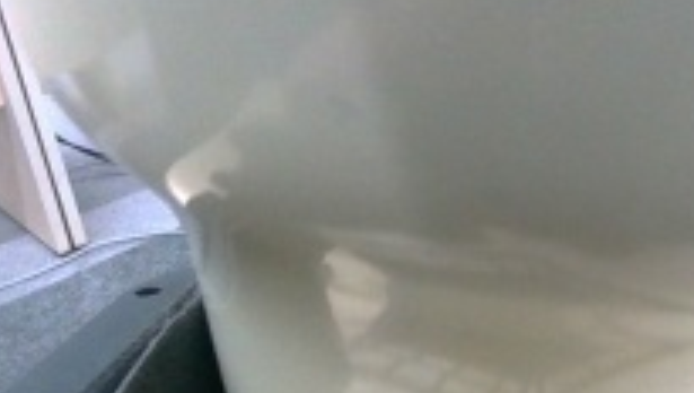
(1) Say which is nearer to the lens: the point at (x=157, y=201) or the point at (x=86, y=289).
Solution: the point at (x=86, y=289)
(2) How far is it from the point at (x=45, y=181) over to the point at (x=22, y=330)? No need to be exact.
Solution: about 0.3 metres
(3) Depth to the point at (x=45, y=181), please. No need to be exact.
Solution: about 1.6 metres
(4) camera to the point at (x=22, y=330) distance pls
No need to be exact.
Solution: about 1.4 metres
